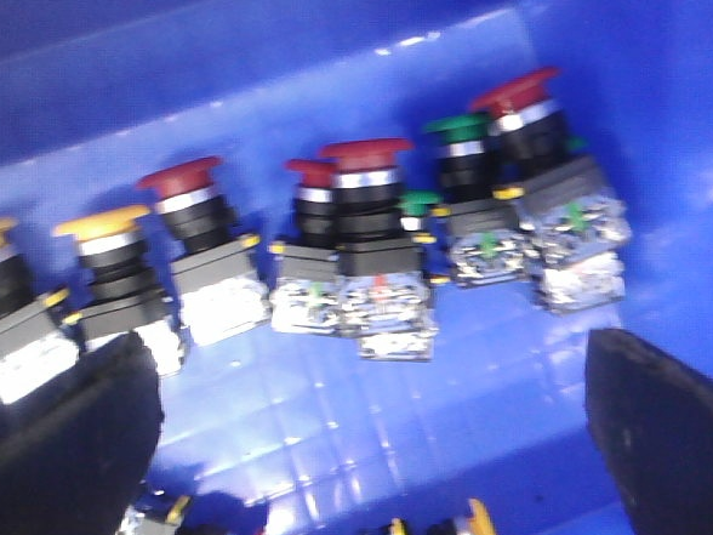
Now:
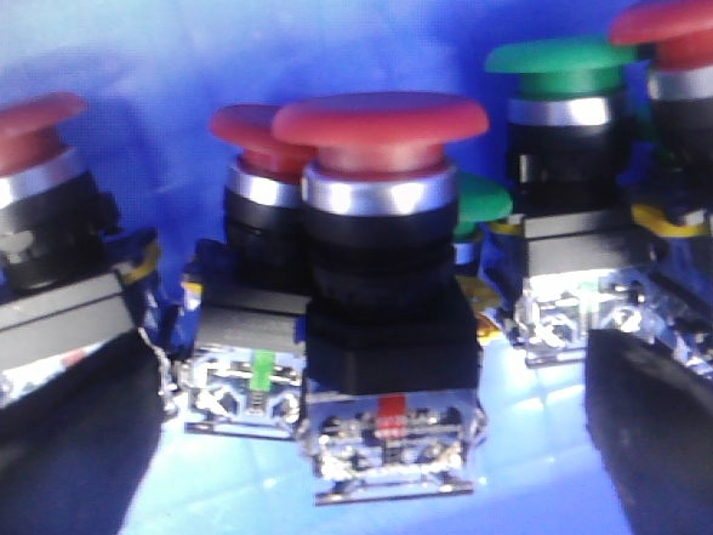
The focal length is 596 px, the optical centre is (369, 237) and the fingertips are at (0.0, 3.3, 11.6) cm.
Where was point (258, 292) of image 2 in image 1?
[312, 249]
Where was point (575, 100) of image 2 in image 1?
[464, 142]
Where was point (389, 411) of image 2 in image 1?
[378, 284]
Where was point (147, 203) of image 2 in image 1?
[247, 217]
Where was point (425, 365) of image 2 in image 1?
[395, 259]
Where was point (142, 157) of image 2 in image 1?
[245, 192]
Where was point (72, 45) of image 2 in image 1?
[211, 137]
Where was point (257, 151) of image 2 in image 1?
[309, 172]
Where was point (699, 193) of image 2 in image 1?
[522, 176]
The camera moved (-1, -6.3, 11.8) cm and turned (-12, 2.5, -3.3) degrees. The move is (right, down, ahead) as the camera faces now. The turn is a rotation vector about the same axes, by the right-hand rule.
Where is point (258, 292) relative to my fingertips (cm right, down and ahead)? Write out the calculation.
In image 1: (312, 249)
Lens distortion: small
With the camera's turn undone = (312, 249) rotated by (12, -2.5, 3.3) degrees = (287, 118)
Shift in y = 118 - 292 = -174 px
Pixels from centre = 118 - 237 = -119 px
Depth = (focal length * move down - pixels from centre * move ahead) / shift = (596 * (-6.3) - (-119) * 11.8) / (-174) = (-3754.8 - (-1404.2)) / (-174) = -2350.6 / (-174) = 13.5 cm
Right of the camera = (x - centre x) * depth / focal length = (258 - 369) * 13.5 / 596 = -2.5 cm
Down from the camera = (y - centre y) * depth / focal length = (292 - 237) * 13.5 / 596 = 1.2 cm
Offset = (right, down, depth) - fingertips = (-2.5, 1.2, 13.5) - (0.0, 3.3, 11.6) = (-2.5, -2.1, 1.9) cm
If I closed now, would that point be between the fingertips? no
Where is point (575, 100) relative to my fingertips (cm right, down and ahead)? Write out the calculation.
In image 1: (464, 142)
Lens distortion: small
With the camera's turn undone = (464, 142) rotated by (12, -2.5, 3.3) degrees = (451, 14)
Shift in x = 451 - 575 = -124 px
Pixels from centre = 451 - 369 = 82 px
Depth = (focal length * move right - pixels from centre * move ahead) / shift = (596 * (-1) - 82 * 11.8) / (-124) = (-596 - 967.6) / (-124) = -1563.6 / (-124) = 12.6 cm
Right of the camera = (x - centre x) * depth / focal length = (575 - 369) * 12.6 / 596 = 4.4 cm
Down from the camera = (y - centre y) * depth / focal length = (100 - 237) * 12.6 / 596 = -2.9 cm
Offset = (right, down, depth) - fingertips = (4.4, -2.9, 12.6) - (0.0, 3.3, 11.6) = (4.4, -6.2, 1.0) cm
If I closed now, would that point be between the fingertips? no
